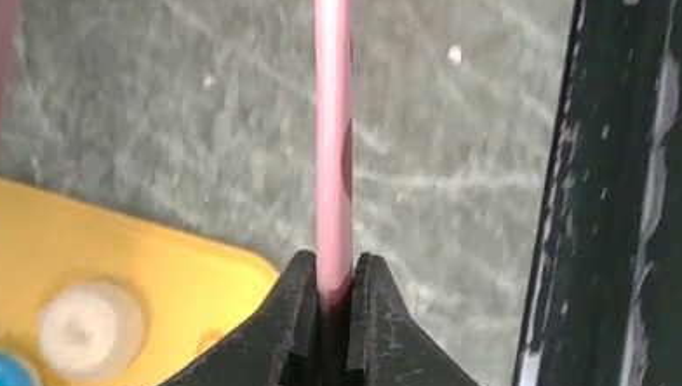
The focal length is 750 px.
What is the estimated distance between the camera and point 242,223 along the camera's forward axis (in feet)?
1.523

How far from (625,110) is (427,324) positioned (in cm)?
19.3

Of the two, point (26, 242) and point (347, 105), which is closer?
point (347, 105)

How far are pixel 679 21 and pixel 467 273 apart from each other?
0.754ft

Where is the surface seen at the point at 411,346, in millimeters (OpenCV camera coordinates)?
(9, 20, 96)

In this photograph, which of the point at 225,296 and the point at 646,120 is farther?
the point at 646,120

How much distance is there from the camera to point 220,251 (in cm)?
45.5

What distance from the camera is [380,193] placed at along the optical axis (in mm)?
471

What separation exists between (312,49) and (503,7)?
0.133 meters

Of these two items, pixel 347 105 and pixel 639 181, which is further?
pixel 639 181

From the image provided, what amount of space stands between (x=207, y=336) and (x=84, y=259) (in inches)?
3.41

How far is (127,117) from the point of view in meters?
0.475

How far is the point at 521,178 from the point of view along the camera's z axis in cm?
47.7

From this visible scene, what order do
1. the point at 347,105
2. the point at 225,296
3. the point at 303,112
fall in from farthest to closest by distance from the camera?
the point at 303,112, the point at 225,296, the point at 347,105

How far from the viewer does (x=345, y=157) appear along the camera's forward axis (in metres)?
0.117

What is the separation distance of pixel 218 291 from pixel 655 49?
327 mm

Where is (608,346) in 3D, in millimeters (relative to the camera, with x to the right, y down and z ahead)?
(164, 94, 454)

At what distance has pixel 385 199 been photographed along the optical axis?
471 millimetres

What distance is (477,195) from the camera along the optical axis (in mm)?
473

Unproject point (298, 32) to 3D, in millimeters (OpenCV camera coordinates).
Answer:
(-27, -105, 491)

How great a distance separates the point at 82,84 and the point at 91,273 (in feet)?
0.394

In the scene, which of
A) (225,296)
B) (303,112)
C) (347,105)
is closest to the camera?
(347,105)

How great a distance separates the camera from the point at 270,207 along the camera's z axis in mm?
467
